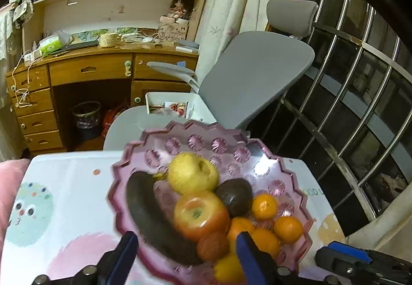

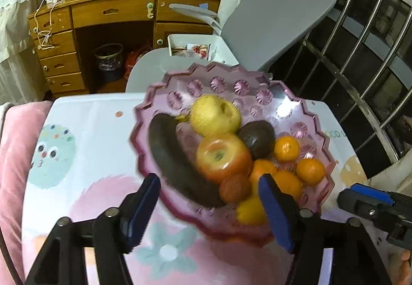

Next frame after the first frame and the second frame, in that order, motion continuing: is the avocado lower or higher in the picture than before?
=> Higher.
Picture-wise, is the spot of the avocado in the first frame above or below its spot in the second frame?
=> Below.
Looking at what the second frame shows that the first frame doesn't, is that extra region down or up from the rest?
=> Down.
